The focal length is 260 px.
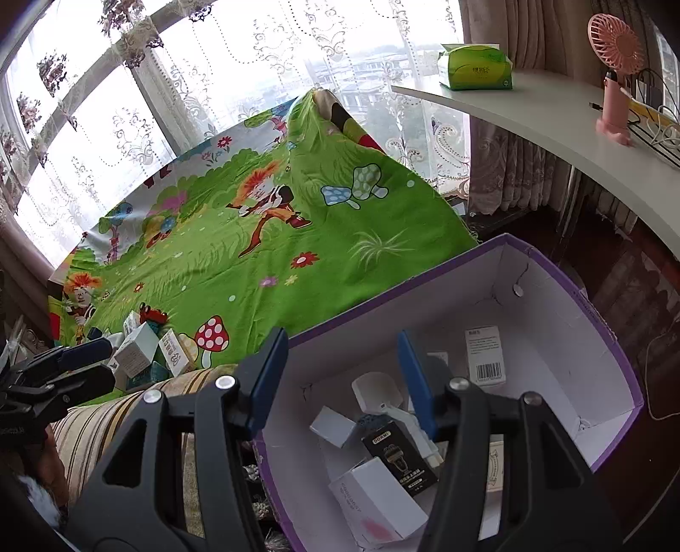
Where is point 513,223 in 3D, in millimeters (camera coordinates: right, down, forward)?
(728, -172, 948)

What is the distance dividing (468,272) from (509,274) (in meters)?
0.07

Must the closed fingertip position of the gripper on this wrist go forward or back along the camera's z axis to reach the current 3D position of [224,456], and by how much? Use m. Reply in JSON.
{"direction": "back", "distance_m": 0.084}

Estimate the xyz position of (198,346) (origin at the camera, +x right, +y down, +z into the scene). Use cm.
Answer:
(-17.9, 10.1, 27.5)

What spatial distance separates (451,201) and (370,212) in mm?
830

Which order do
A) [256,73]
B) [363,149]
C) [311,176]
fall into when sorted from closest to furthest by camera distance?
[363,149]
[311,176]
[256,73]

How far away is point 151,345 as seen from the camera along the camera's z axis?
10.42 inches

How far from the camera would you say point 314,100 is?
41.3 cm

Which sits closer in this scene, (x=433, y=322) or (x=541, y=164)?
(x=433, y=322)

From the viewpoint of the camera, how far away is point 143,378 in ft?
0.74

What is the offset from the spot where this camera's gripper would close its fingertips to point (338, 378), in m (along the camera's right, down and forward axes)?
(-0.008, 0.107, 0.175)

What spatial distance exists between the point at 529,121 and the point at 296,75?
23.53 inches

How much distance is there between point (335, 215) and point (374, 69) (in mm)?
543

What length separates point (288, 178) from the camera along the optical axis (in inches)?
18.44

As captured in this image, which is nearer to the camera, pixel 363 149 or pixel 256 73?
pixel 363 149

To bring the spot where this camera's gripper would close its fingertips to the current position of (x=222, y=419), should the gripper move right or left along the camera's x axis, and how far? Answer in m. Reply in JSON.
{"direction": "left", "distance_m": 0.035}

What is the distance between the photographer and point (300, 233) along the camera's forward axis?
1.173 ft

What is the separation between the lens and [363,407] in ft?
0.74

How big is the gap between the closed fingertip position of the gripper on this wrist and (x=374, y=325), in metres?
0.14

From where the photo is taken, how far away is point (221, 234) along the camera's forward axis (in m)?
0.44

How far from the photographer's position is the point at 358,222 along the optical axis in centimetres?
30.8

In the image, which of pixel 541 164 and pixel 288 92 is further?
pixel 541 164

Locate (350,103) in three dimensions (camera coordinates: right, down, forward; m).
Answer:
(0.018, -0.449, 0.635)

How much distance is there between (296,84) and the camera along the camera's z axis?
0.59 metres

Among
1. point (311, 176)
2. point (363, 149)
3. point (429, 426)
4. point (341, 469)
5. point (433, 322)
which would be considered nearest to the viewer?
point (429, 426)

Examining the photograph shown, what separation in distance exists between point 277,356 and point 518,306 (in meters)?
0.30

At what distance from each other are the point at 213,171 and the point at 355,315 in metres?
0.56
